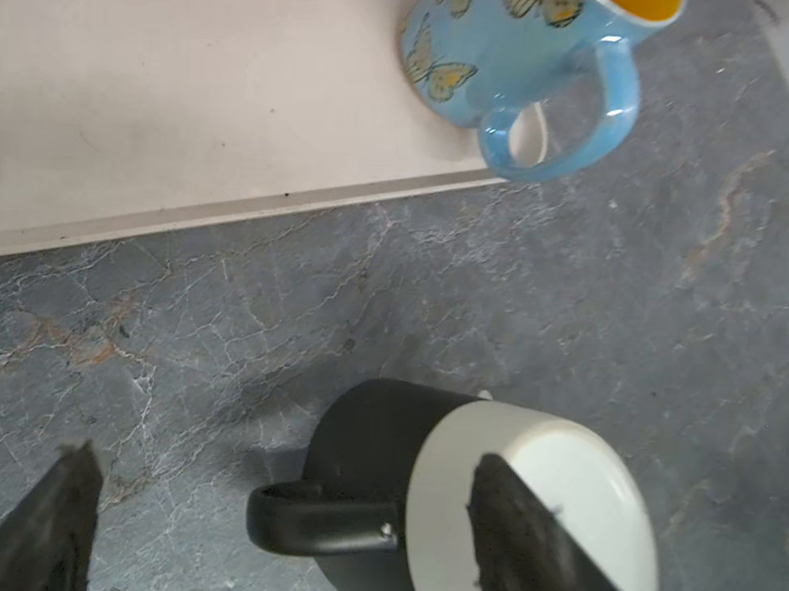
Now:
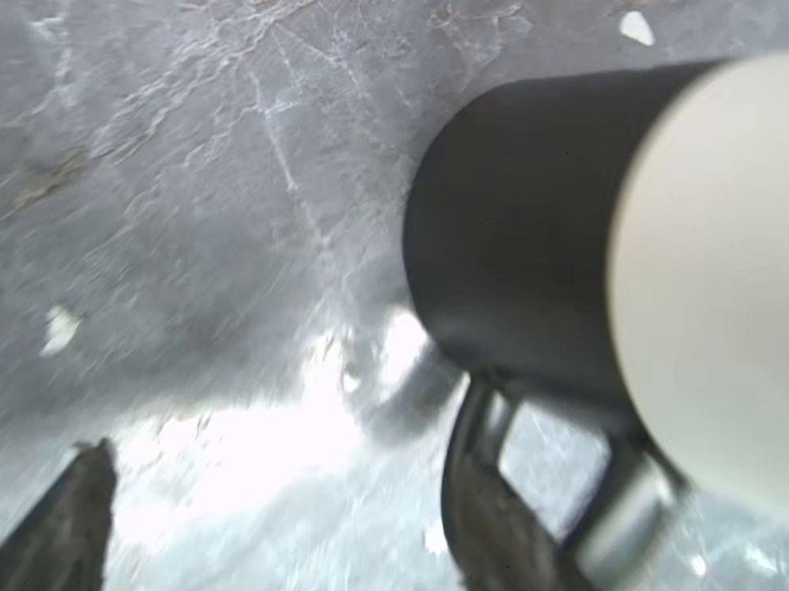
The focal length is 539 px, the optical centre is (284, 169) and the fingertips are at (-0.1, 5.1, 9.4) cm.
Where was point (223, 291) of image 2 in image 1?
[225, 583]
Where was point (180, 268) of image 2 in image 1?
[199, 563]
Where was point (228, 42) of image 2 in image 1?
[247, 398]
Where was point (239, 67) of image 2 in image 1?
[252, 416]
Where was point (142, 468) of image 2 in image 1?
out of view
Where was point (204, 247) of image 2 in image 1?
[217, 547]
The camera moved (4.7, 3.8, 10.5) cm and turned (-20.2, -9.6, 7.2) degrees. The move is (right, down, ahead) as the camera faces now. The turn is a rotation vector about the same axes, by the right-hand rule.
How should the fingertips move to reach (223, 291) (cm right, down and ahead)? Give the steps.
Match in image 1: (225, 583)
Lens distortion: small
With the camera's turn undone = (225, 583) rotated by (20.2, 9.6, -7.2) degrees = (351, 336)
Disparity in x = 351 − 223 = 128 px
Pixels from centre = 351 − 284 = 67 px
Depth = (focal length × move right − pixels from centre × move ahead) ÷ disparity = (539 × 4.7 − 67 × 10.5) ÷ 128 = (2533.3 − 703.5) ÷ 128 = 1829.8 ÷ 128 = 14.3 cm
Right of the camera = (x − centre x) × depth ÷ focal length = (223 − 284) × 14.3 ÷ 539 = -1.6 cm
Down from the camera = (y − centre y) × depth ÷ focal length = (291 − 169) × 14.3 ÷ 539 = 3.2 cm
From the fingertips = (right, down, depth) − fingertips = (-1.6, 3.2, 14.3) − (-0.1, 5.1, 9.4) = (-1.5, -1.9, 4.9) cm
Between the fingers? no
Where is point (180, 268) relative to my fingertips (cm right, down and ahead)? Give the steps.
Match in image 1: (199, 563)
Lens distortion: small
With the camera's turn undone = (199, 563) rotated by (20.2, 9.6, -7.2) degrees = (328, 323)
Disparity in x = 328 − 180 = 148 px
Pixels from centre = 328 − 284 = 44 px
Depth = (focal length × move right − pixels from centre × move ahead) ÷ disparity = (539 × 4.7 − 44 × 10.5) ÷ 148 = (2533.3 − 462) ÷ 148 = 2071.3 ÷ 148 = 14.0 cm
Right of the camera ≈ -2.7 cm
Down from the camera ≈ 2.4 cm
From the fingertips = (right, down, depth) − fingertips = (-2.7, 2.4, 14.0) − (-0.1, 5.1, 9.4) = (-2.6, -2.7, 4.6) cm
Between the fingers? no
